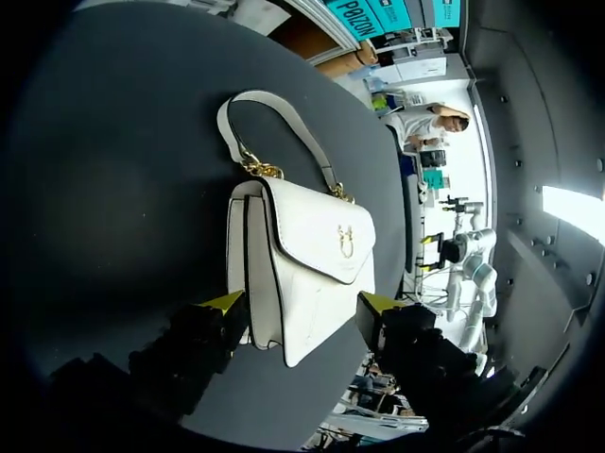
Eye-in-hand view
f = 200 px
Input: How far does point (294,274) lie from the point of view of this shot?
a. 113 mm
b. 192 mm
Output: a
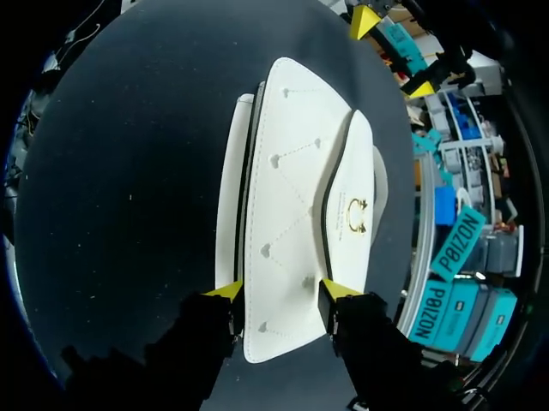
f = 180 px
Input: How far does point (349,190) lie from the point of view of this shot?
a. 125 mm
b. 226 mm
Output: a
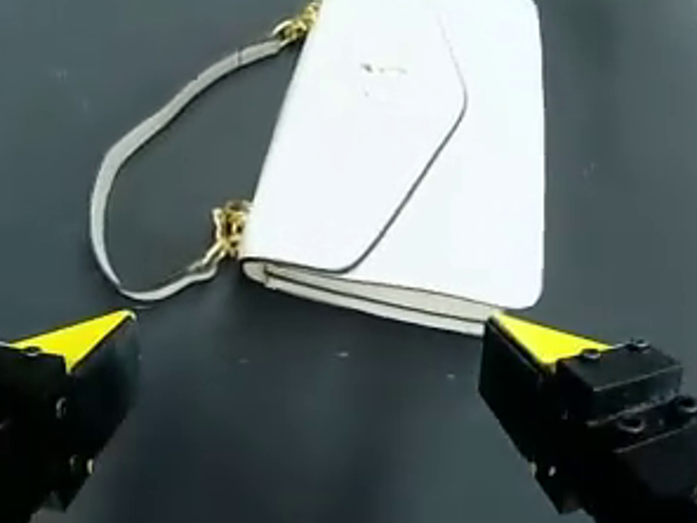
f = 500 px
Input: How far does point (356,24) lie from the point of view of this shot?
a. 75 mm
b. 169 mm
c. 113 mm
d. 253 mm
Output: d
